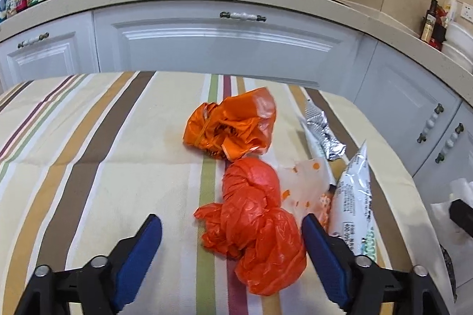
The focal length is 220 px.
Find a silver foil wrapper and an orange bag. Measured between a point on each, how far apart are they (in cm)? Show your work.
Silver foil wrapper: pixel (322, 136), depth ≈ 22.8 cm
Orange bag: pixel (232, 131), depth ≈ 18.0 cm
Offset across the image ≈ 10.0 cm
Depth offset = 22.8 - 18.0 = 4.8 cm
Total distance = sqrt(offset across the image^2 + depth offset^2) = sqrt(10.0^2 + 4.8^2) = 11.1 cm
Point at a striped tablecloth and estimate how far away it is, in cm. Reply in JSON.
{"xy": [54, 159], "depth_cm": 17.6}
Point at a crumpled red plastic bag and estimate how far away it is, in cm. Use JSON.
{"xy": [253, 219], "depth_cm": 11.5}
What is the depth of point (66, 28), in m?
0.37
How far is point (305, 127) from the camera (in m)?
0.24
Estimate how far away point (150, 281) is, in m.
0.12
